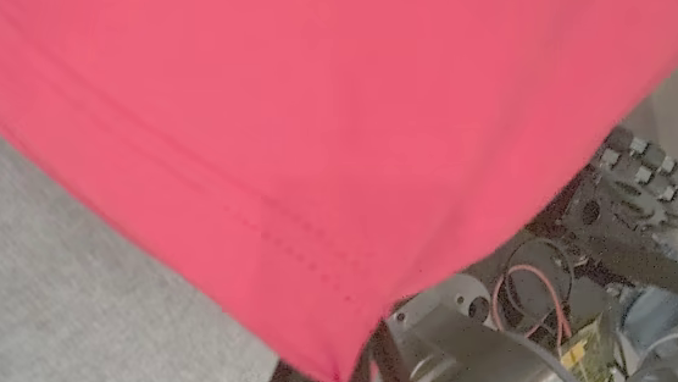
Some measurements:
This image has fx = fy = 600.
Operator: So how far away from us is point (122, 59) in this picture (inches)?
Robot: ~5.7 in
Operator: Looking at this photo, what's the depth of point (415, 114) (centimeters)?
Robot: ~15.9 cm
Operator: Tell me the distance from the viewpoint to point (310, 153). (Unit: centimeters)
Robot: ~15.0 cm
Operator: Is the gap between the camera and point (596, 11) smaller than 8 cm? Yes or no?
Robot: no
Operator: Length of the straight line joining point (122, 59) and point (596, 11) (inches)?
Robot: ~5.1 in
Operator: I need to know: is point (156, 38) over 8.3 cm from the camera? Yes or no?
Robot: yes
